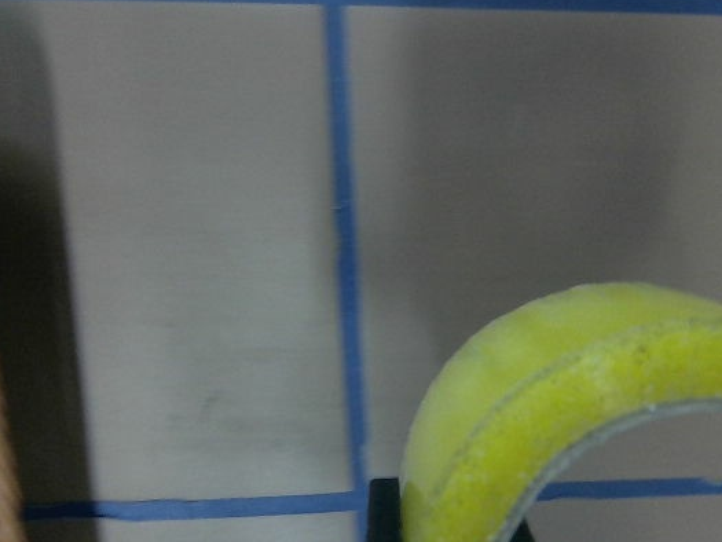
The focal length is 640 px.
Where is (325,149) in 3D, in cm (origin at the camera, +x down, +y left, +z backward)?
(-5.7, 1.7, -30.1)

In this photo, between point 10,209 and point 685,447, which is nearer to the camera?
point 10,209

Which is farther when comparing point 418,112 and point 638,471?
point 638,471

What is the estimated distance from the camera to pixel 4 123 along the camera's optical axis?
0.295m

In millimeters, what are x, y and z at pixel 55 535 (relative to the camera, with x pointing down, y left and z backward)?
(130, 150, -315)

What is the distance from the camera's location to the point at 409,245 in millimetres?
307

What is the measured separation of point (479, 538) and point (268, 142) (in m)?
0.221

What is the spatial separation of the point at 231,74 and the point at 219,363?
0.443 feet

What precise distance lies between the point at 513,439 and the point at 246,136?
222 millimetres

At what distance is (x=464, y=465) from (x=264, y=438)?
213mm

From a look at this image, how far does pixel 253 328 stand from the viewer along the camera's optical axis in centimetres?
30.9

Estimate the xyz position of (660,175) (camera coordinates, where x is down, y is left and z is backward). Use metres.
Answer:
(-0.047, -0.147, -0.308)

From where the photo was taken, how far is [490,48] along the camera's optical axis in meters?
0.299

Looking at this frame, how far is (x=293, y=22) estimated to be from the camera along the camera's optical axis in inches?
11.62

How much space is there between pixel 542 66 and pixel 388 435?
193mm

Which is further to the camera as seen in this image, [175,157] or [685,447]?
[685,447]

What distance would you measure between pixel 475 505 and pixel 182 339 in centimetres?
21.9

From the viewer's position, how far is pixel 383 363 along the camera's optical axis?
313 millimetres

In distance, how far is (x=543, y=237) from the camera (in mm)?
309

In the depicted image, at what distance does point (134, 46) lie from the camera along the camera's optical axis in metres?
0.294

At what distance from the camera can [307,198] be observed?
0.995ft
